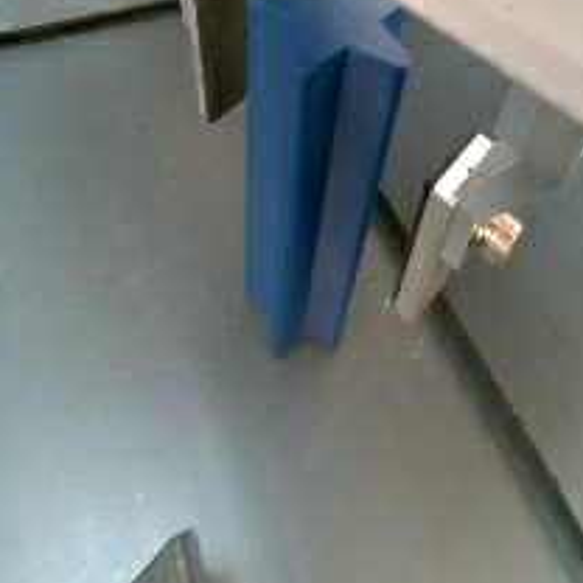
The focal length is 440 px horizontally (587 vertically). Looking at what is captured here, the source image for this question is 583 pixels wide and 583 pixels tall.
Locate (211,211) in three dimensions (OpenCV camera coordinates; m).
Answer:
(-0.039, -0.029, 0.210)

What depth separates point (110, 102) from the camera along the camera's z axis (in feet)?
0.785

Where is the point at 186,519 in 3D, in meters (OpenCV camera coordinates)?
(-0.035, 0.058, 0.148)

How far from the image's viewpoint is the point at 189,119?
0.239m

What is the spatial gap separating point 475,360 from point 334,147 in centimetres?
10.2

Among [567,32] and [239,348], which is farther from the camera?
[239,348]

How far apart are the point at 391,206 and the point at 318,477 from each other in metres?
0.102

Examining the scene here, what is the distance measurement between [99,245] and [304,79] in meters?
0.133

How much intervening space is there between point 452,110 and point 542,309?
0.252 ft

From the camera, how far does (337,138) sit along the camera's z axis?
0.121m

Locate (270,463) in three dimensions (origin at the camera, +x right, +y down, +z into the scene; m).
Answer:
(-0.008, 0.046, 0.159)

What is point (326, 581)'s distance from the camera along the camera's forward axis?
14.4cm

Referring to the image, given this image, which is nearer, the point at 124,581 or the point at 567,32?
the point at 567,32

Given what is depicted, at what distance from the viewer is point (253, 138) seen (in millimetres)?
135

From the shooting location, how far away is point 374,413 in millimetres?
172

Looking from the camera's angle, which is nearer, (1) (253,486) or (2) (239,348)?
(1) (253,486)

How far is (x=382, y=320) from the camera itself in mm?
192

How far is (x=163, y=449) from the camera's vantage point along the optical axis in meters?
0.157

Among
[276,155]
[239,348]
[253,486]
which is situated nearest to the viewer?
[276,155]

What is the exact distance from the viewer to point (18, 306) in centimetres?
17.7

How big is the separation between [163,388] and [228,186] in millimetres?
86

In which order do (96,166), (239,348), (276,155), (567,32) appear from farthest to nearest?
(96,166), (239,348), (276,155), (567,32)

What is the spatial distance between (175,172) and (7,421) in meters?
0.112
